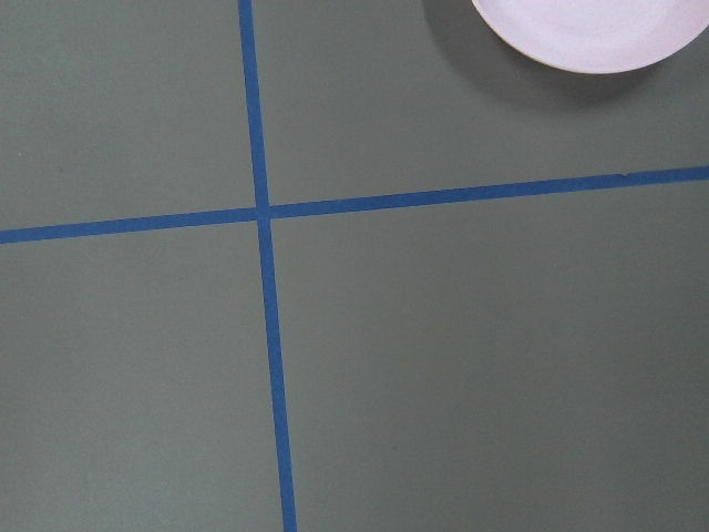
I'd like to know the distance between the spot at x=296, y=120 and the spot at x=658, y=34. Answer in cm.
26.3cm.

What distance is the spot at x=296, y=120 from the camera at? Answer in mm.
384mm.

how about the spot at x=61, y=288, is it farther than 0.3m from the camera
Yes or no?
Yes.

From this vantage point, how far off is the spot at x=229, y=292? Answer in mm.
387mm.

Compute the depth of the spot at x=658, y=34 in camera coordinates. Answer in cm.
35.8cm.

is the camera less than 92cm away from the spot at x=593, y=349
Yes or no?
Yes.

